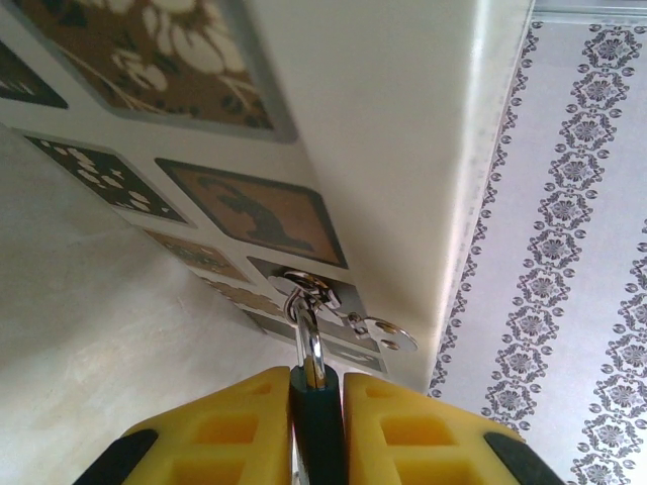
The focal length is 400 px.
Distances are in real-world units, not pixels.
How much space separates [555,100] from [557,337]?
355 mm

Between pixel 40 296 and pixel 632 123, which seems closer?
pixel 40 296

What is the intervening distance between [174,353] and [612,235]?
0.636 meters

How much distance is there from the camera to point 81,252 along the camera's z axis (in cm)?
9.7

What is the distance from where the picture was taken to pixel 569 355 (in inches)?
22.66

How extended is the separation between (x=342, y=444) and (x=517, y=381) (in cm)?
61.7

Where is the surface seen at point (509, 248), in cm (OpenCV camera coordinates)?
(29.5, 0.3, 60.9)

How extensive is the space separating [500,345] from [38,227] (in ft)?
2.111

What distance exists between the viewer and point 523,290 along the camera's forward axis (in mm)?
600

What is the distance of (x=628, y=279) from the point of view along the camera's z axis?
1.819 ft

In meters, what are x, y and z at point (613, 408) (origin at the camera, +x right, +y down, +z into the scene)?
(0.419, 0.230, 0.555)

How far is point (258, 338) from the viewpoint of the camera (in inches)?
8.02

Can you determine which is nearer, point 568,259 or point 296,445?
point 296,445

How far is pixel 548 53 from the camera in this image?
0.598 metres

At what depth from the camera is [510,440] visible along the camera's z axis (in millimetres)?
62

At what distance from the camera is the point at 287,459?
0.071 m

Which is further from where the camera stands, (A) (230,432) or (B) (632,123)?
(B) (632,123)

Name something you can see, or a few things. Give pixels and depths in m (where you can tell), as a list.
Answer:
- cream box [393,121]
- blue padlock [319,417]: 0.080 m
